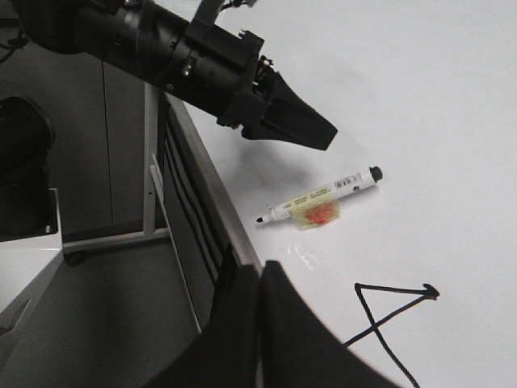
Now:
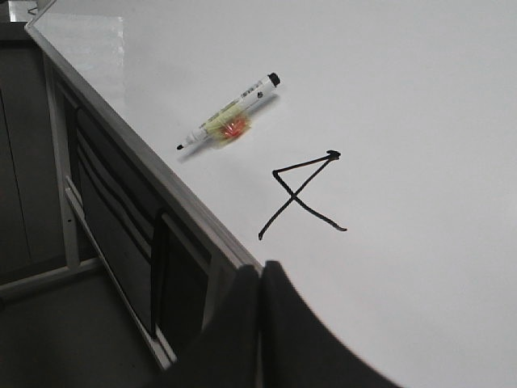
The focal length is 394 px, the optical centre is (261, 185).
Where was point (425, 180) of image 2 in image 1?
out of view
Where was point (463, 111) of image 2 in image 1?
out of view
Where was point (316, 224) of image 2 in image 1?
[394, 373]
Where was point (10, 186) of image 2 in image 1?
[102, 157]
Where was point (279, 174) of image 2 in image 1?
[362, 290]
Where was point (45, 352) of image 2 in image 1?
[113, 308]
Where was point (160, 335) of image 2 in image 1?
hidden
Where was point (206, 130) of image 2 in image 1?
[290, 212]
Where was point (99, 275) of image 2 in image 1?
[170, 242]
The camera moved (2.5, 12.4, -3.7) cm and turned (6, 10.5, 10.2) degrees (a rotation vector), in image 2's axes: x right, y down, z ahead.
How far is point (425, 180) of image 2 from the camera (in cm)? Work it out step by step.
In image 1: out of view, so can't triangulate
Depth by eye ~ 31.3 cm
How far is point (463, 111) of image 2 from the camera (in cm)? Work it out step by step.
In image 1: out of view, so can't triangulate
Depth by eye ~ 32.6 cm
